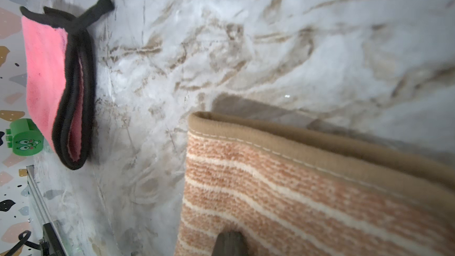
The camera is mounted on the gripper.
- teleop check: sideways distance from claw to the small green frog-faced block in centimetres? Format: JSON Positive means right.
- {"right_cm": -37.1}
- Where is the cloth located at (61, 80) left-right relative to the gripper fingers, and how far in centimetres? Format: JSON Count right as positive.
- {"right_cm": -18.0}
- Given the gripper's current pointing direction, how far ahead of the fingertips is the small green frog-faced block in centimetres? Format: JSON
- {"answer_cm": 22.1}
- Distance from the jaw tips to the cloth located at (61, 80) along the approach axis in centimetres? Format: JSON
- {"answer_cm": 12.9}
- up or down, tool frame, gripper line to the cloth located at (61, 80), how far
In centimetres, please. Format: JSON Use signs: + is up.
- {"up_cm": 5.8}
